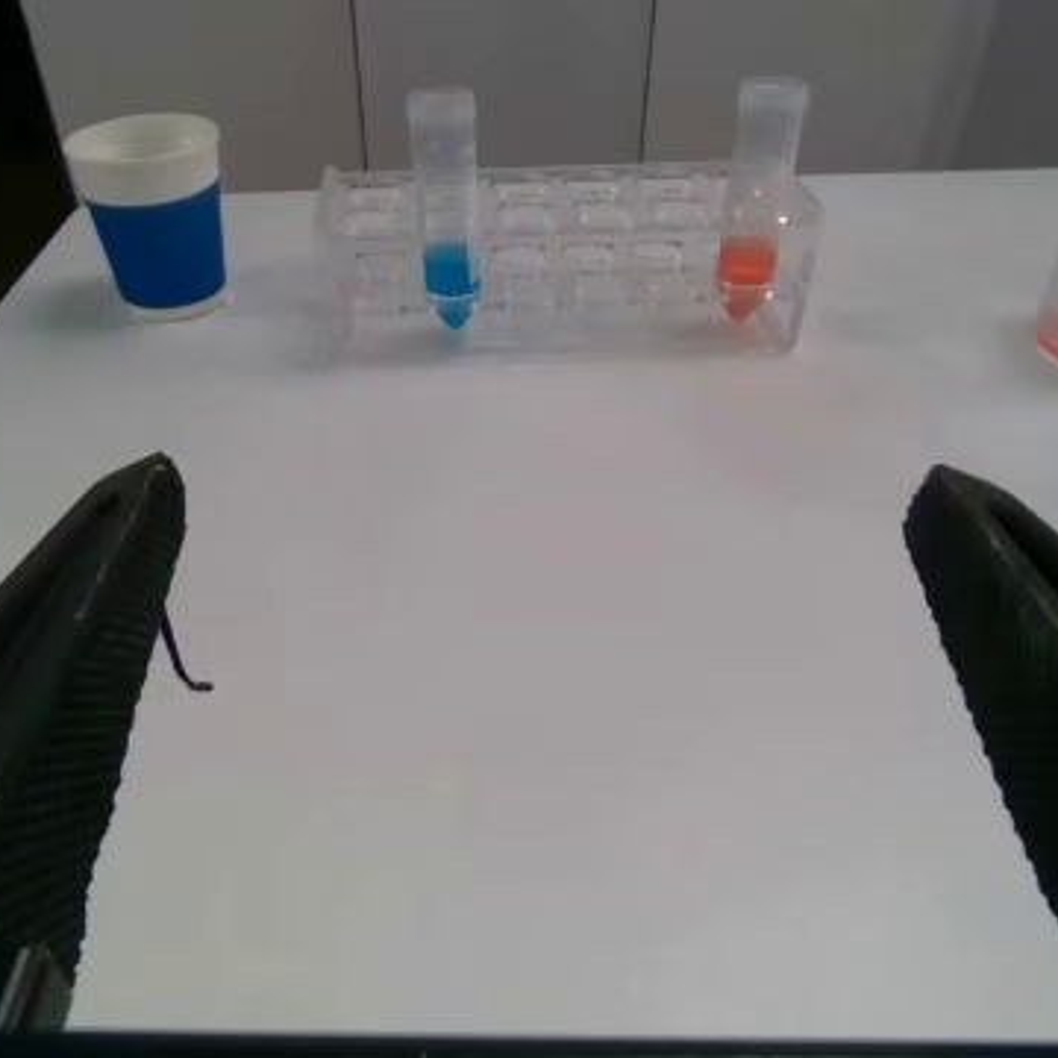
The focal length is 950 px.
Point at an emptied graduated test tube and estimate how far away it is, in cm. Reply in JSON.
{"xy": [436, 104], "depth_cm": 42.9}
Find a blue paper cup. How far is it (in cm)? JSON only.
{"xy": [157, 263], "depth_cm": 49.7}
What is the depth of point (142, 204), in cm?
47.5
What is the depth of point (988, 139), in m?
1.273
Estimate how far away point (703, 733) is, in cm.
30.2
